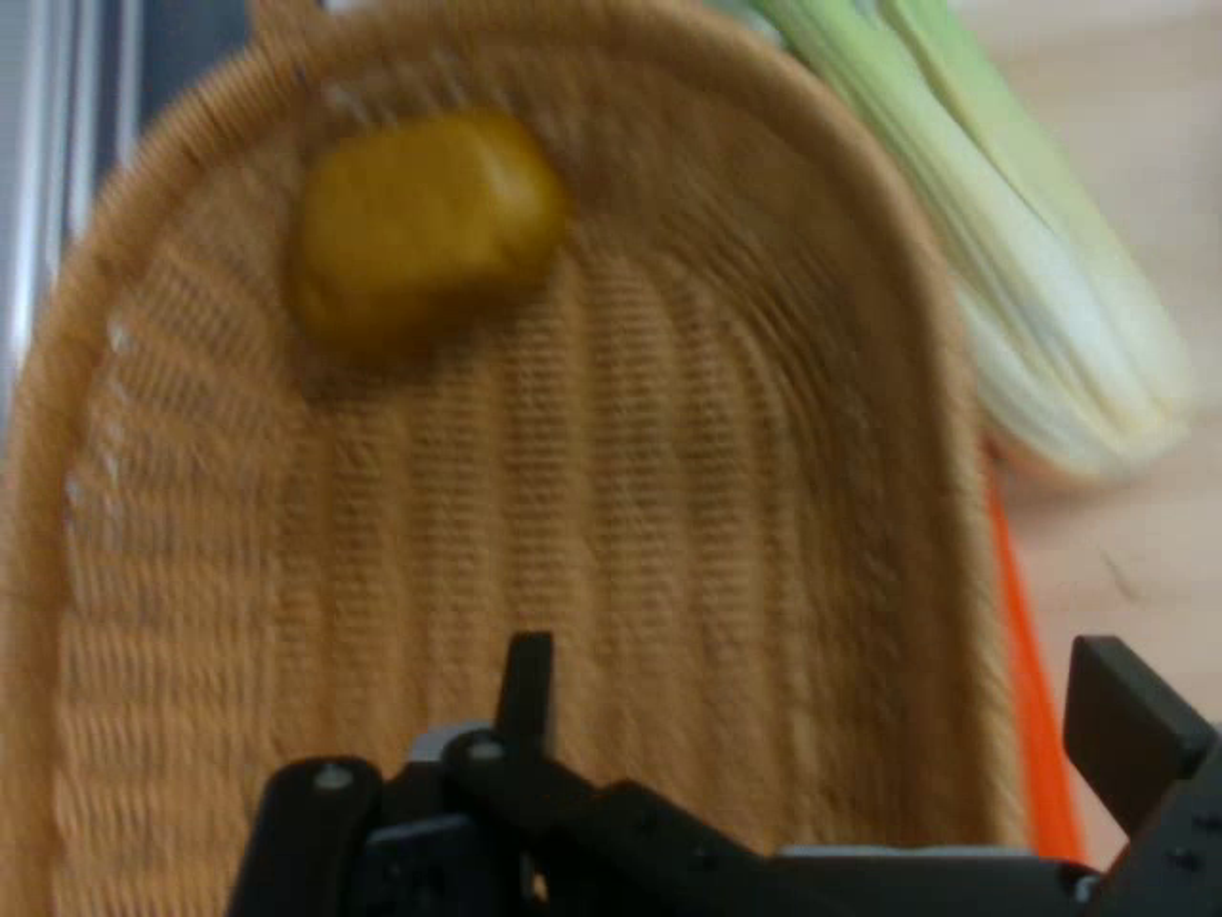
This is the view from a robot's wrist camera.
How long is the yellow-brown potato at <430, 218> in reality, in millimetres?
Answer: 89 millimetres
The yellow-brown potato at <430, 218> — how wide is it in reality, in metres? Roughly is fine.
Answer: 0.06 metres
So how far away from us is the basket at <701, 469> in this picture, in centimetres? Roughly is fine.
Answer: 36 centimetres
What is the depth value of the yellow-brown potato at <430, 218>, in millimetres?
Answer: 340 millimetres
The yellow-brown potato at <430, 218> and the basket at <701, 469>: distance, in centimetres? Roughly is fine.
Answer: 11 centimetres
